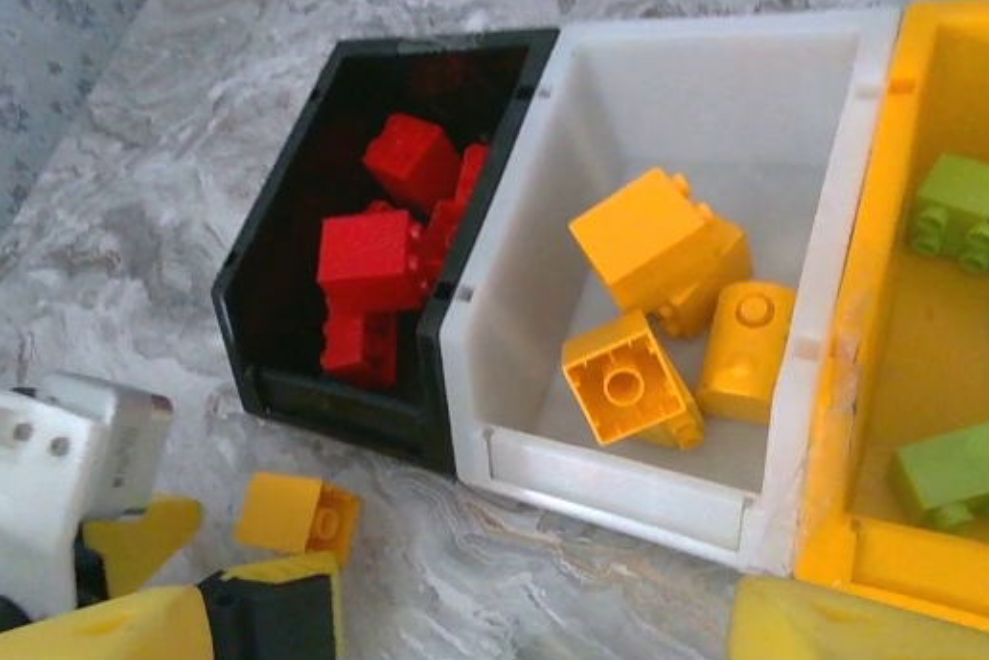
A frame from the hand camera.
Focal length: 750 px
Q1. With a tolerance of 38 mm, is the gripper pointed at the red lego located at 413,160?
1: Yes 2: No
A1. 1: Yes

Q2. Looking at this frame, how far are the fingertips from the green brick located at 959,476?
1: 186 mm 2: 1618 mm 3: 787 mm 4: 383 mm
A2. 1: 186 mm

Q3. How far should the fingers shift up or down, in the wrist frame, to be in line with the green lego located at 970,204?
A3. up 7 mm

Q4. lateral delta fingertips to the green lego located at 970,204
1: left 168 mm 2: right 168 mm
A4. 2: right 168 mm

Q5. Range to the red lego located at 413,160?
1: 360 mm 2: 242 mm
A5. 1: 360 mm

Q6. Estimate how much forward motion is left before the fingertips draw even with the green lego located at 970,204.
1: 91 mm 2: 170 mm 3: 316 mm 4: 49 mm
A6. 2: 170 mm

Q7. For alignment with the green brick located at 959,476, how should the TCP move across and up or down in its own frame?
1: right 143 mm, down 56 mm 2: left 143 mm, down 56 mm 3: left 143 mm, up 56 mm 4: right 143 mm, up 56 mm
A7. 1: right 143 mm, down 56 mm

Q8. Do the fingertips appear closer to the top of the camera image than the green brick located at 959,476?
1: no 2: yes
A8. 1: no

